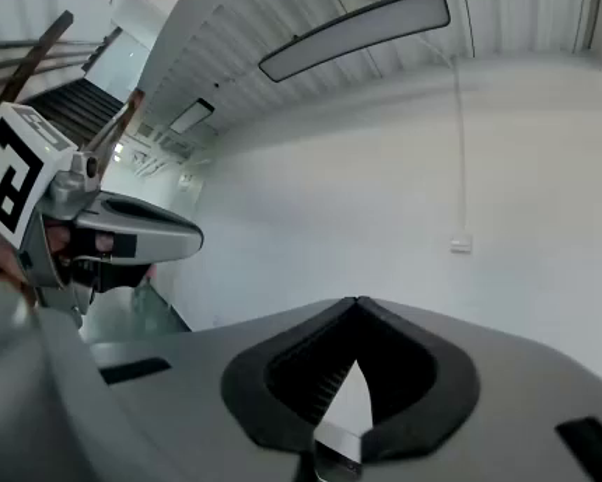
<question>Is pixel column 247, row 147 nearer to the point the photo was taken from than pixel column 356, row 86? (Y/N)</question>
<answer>N</answer>
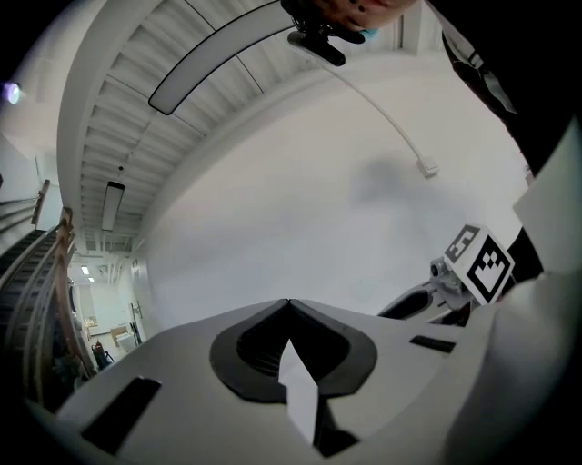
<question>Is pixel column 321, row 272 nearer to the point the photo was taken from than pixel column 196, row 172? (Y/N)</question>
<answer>Y</answer>
